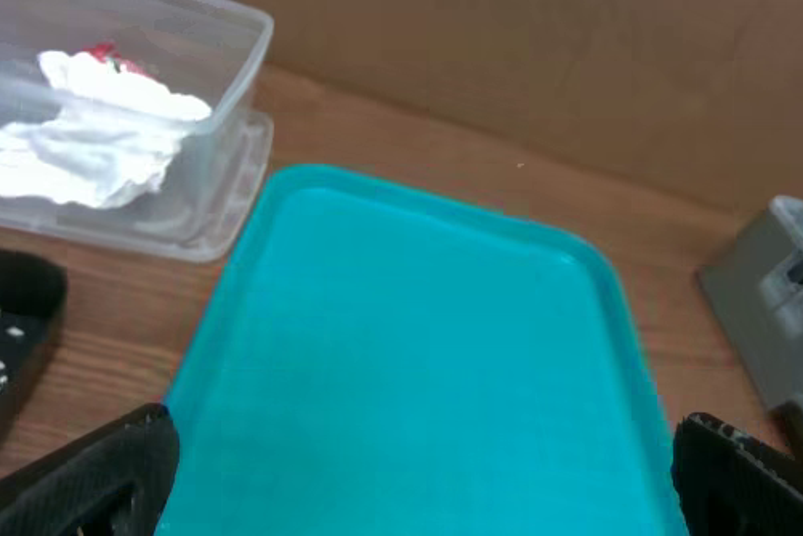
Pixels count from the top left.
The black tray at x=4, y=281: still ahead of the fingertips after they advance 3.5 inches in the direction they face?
Yes.
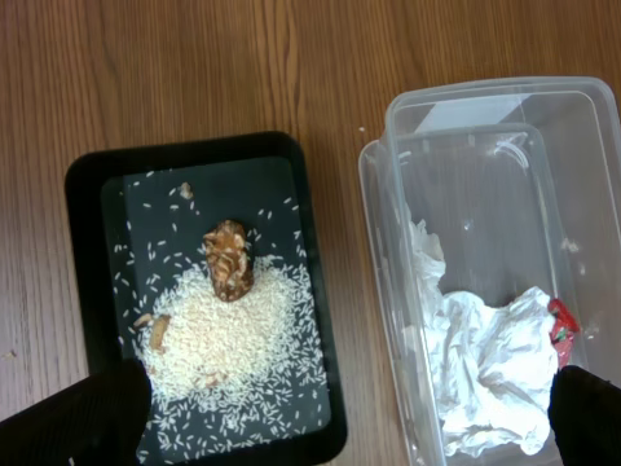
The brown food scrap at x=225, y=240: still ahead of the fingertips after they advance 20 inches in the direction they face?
No.
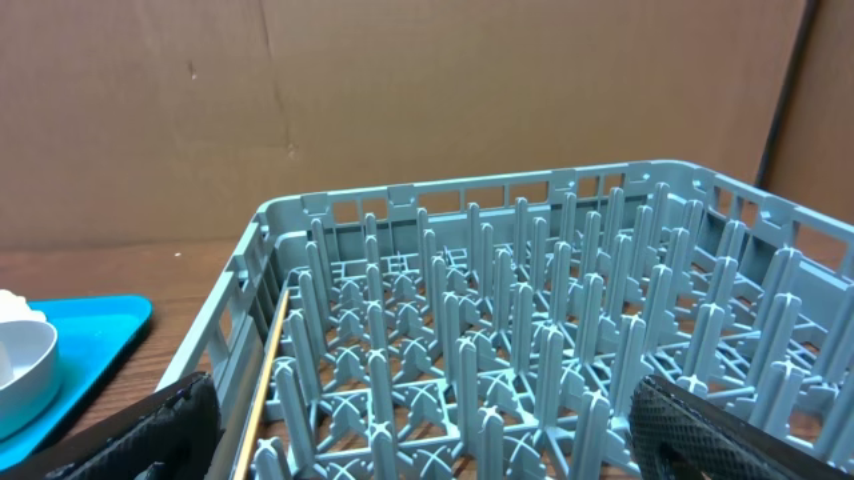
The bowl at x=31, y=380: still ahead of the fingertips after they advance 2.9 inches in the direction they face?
Yes.
